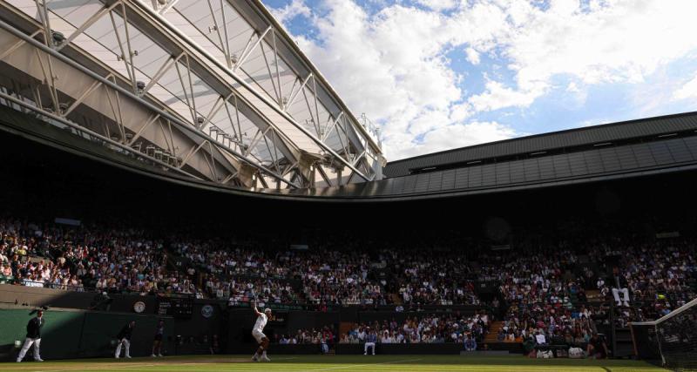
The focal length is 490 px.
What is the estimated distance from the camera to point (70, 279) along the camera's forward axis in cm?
2388

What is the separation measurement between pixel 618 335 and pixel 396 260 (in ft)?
71.0

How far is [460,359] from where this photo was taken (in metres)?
18.1

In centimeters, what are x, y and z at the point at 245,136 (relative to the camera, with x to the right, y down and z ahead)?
(-723, -348, 3412)

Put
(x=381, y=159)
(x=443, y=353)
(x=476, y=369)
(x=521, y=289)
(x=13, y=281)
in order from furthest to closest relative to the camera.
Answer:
(x=381, y=159)
(x=521, y=289)
(x=443, y=353)
(x=13, y=281)
(x=476, y=369)

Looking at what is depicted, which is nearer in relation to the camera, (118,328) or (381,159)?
(118,328)

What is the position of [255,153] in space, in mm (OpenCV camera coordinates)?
(-7007, -2434, 36781)

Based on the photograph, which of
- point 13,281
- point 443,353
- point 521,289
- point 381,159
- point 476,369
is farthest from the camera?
point 381,159

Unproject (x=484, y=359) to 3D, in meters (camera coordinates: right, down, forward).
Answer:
(5.02, 6.39, 17.94)

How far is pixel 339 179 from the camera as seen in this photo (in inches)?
1592

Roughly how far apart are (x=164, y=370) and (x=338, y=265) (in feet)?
92.4

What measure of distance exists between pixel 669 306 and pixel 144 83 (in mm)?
30127

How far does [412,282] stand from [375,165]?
9877 millimetres

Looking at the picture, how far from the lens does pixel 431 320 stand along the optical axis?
28094mm

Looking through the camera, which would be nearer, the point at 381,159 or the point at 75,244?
the point at 75,244

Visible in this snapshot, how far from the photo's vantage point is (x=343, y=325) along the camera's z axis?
29625 mm

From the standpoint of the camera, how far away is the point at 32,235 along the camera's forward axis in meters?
26.2

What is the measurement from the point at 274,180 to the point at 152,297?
1819 centimetres

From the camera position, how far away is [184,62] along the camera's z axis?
24953mm

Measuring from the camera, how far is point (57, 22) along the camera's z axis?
2255 centimetres

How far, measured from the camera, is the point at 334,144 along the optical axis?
3694 centimetres

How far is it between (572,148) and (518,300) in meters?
16.1
